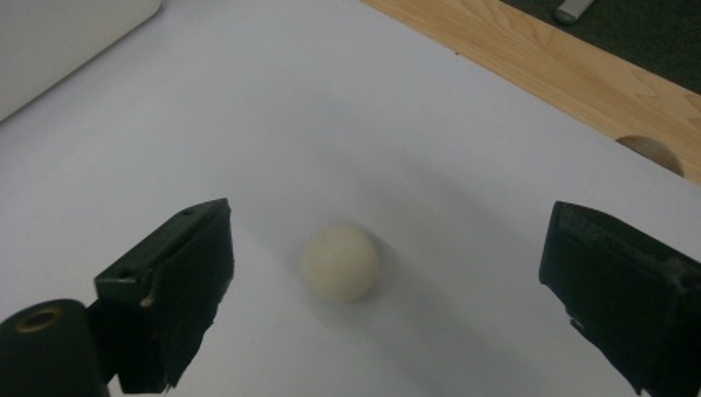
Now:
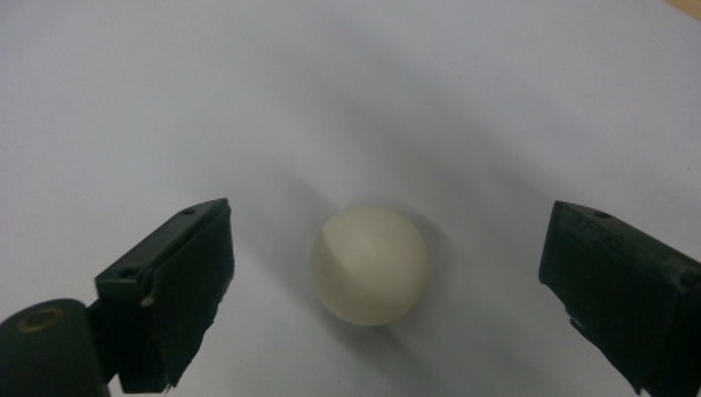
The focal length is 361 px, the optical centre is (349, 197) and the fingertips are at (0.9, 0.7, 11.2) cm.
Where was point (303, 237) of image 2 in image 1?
[293, 247]
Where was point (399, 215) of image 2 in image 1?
[361, 234]
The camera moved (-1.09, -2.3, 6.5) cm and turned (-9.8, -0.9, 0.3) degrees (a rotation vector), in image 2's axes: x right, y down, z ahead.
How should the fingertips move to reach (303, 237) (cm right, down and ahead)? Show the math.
Match in image 1: (293, 247)
Lens distortion: small
Without the rotation = (293, 247) rotated by (9.8, 0.9, -0.3) degrees = (299, 185)
Shift in y = 185 − 237 = -52 px
Pixels from centre = 185 − 197 = -12 px
Depth = (focal length × move down − pixels from centre × move ahead) ÷ shift = (361 × (-2.3) − (-12) × 6.5) ÷ (-52) = (-830.3 − (-78)) ÷ (-52) = -752.3 ÷ (-52) = 14.5 cm
Right of the camera = (x − centre x) × depth ÷ focal length = (303 − 349) × 14.5 ÷ 361 = -1.8 cm
Down from the camera = (y − centre y) × depth ÷ focal length = (237 − 197) × 14.5 ÷ 361 = 1.6 cm
From the fingertips = (right, down, depth) − fingertips = (-1.8, 1.6, 14.5) − (0.9, 0.7, 11.2) = (-2.7, 0.9, 3.3) cm
Would closing now pinch that exact spot? no
